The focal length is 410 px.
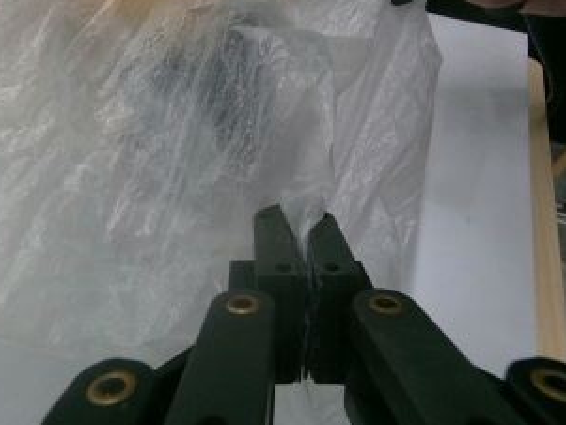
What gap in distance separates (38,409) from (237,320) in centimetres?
13.7

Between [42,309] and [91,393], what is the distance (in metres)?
0.141

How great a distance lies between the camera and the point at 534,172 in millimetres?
304

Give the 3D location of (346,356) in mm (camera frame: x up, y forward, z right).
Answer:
(-27, 79, 12)

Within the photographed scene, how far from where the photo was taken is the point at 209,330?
0.214ft

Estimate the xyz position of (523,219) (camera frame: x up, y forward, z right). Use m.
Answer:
(-0.004, 0.263, 0.148)

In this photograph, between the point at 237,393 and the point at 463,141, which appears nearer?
the point at 237,393

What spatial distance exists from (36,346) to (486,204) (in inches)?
10.36

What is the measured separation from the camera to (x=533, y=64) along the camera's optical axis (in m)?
0.429

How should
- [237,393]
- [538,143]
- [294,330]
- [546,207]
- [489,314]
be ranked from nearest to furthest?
[237,393]
[294,330]
[489,314]
[546,207]
[538,143]

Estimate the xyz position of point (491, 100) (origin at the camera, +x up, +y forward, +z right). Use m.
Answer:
(0.096, 0.361, 0.177)

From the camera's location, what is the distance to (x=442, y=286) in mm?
221

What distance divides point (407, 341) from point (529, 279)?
7.99 inches

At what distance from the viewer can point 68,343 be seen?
0.550ft

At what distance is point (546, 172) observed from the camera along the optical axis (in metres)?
0.309

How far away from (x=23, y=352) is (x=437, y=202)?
0.239 m

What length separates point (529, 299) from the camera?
8.72 inches

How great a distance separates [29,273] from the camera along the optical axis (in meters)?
0.171

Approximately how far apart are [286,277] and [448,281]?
0.168 metres

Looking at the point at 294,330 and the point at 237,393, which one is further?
the point at 294,330

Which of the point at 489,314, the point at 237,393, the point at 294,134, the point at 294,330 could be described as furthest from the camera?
the point at 489,314

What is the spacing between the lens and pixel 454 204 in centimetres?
26.5

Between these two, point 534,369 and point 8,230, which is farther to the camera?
point 8,230
